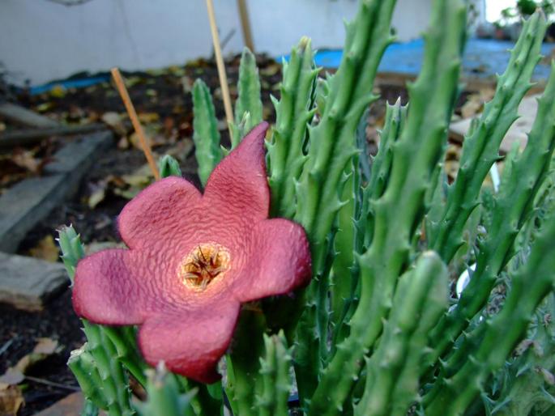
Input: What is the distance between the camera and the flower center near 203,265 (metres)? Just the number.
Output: 0.253
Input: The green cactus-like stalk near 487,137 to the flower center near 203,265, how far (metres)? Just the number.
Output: 0.114
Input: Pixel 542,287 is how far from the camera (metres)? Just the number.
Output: 0.234
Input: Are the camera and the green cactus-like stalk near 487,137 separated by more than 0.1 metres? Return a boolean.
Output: true
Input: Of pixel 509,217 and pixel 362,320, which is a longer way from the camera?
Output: pixel 509,217
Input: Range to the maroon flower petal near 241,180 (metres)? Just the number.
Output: 0.258
